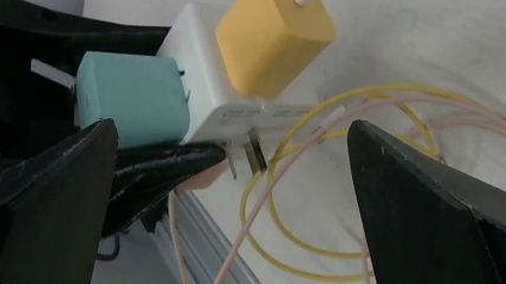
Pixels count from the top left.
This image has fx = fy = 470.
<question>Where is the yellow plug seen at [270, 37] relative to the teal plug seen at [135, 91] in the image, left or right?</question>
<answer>Right</answer>
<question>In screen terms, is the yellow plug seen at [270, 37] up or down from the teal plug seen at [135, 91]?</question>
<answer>Up</answer>
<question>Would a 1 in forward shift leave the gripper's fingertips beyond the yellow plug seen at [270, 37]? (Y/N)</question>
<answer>N</answer>
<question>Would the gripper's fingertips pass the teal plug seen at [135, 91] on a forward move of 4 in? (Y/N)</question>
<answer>Y</answer>
